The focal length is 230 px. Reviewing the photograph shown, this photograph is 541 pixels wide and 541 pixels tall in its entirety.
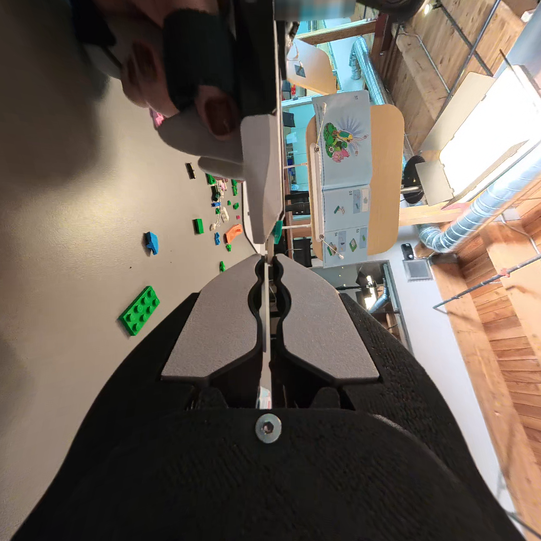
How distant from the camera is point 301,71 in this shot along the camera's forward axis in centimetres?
88.4

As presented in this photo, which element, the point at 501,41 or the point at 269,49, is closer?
the point at 269,49

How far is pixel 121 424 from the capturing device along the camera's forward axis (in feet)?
0.174

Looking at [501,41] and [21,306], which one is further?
[501,41]

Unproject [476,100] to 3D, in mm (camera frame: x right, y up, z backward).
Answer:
(559, 461, -616)

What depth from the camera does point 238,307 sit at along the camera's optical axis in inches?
3.39

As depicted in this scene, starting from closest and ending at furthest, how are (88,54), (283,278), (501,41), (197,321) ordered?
(197,321)
(283,278)
(88,54)
(501,41)

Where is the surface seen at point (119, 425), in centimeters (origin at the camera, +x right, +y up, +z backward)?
(-3.5, -3.6, -5.3)

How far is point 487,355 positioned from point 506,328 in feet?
1.605

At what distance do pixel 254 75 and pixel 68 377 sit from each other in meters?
0.152

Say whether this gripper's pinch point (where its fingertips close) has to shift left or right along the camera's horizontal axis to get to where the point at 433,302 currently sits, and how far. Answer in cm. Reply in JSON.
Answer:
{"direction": "right", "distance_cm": 265.3}

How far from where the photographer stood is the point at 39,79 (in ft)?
0.337

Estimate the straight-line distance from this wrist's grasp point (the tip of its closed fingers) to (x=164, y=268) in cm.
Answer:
9.6

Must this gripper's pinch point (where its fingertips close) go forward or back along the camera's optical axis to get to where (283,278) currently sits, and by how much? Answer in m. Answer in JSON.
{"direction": "back", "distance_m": 0.042}

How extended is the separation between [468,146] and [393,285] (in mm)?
3695

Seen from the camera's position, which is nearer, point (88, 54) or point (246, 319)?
point (246, 319)

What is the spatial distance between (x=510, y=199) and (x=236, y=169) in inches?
114.89

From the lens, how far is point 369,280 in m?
1.745

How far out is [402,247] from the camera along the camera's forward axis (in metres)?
4.040

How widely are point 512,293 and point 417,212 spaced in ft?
4.330

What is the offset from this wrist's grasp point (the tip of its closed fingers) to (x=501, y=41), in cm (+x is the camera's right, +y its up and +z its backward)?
(272.6, 268.6, -253.3)

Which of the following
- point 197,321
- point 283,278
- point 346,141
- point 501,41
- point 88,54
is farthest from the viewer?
point 501,41

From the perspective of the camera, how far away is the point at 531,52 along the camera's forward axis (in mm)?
1544

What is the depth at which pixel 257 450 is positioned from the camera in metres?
0.046

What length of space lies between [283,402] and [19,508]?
1.695m

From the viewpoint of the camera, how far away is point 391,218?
586 millimetres

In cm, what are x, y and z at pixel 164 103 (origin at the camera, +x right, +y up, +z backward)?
(-5.6, 8.8, -11.9)
